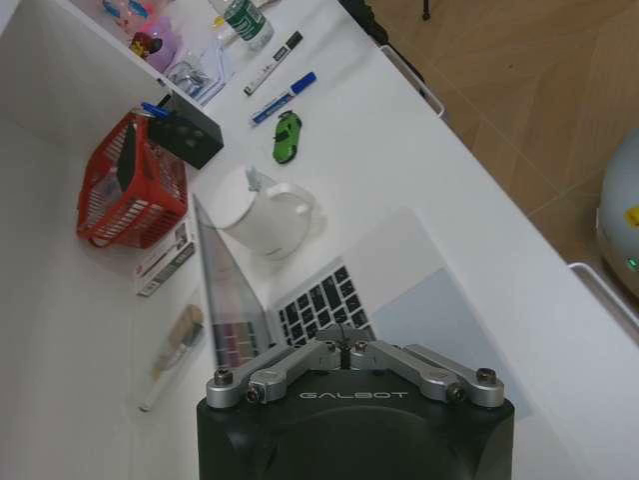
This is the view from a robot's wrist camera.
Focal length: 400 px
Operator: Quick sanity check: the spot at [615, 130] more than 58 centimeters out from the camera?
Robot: yes
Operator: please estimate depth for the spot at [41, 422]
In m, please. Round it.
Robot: 0.48 meters
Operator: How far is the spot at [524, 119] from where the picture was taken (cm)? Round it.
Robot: 122 centimeters
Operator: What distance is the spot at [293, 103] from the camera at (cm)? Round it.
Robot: 63 centimeters
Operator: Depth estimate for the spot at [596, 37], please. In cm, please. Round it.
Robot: 119 centimeters
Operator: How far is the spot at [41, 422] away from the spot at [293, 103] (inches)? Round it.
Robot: 22 inches
